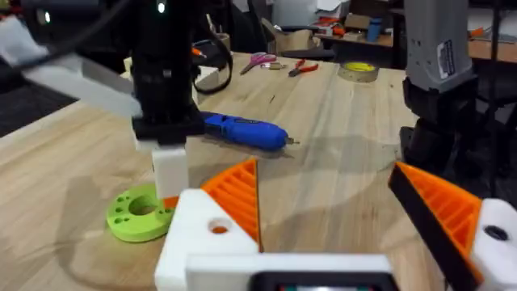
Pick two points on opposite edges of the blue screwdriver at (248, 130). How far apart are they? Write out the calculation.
Physical size ~ 4.3 cm
Endpoints: (245, 144), (251, 120)
Size in pixels = sqrt((251 - 245)**2 + (144 - 120)**2) = 25 px
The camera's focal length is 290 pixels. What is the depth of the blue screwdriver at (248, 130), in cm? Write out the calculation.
Distance = focal length * physical size / size in pixels = 290 * 4.3 / 25 = 49.9 cm
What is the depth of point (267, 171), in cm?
46.3
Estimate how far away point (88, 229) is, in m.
0.36
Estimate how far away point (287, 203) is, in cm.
40.4
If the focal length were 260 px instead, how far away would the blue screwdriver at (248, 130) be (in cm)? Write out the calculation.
Distance = focal length * physical size / size in pixels = 260 * 4.3 / 25 = 44.7 cm
